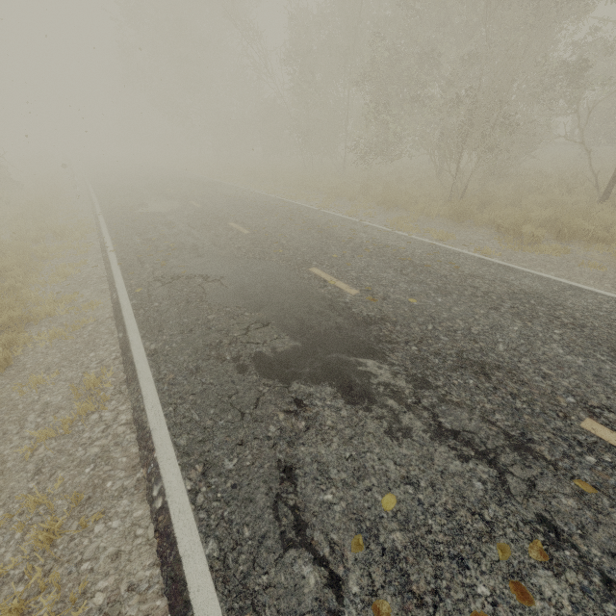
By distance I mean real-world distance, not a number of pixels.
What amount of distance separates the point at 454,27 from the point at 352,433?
18177 mm

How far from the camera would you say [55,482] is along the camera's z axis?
10.3 ft

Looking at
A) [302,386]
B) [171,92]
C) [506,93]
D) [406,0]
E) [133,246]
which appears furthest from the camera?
[171,92]

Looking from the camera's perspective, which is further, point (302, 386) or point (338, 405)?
point (302, 386)

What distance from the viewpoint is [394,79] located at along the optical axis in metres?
15.4

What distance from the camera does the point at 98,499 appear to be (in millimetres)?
2949

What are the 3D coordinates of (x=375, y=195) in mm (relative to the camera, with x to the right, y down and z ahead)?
(3057, -5051, 13875)

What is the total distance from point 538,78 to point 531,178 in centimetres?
379

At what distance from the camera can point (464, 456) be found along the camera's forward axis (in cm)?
286

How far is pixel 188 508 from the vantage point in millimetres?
2695

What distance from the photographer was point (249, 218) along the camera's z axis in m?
10.9

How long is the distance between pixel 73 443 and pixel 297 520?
280cm

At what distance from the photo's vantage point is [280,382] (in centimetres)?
386

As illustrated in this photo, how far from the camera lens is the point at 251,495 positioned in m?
2.73

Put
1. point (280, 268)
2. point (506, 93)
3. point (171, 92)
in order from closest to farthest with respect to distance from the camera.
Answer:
point (280, 268) → point (506, 93) → point (171, 92)

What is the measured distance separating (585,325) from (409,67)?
1422cm

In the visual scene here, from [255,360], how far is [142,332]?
2.23m

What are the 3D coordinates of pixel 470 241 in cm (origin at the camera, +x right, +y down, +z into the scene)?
(452, -186, 858)

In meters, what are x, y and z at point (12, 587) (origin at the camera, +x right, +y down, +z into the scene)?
(-2.31, 2.19, 2.41)

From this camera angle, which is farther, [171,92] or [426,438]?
[171,92]

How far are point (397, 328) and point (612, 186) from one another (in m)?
10.6

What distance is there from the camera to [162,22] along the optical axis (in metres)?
26.5

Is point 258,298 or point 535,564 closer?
point 535,564
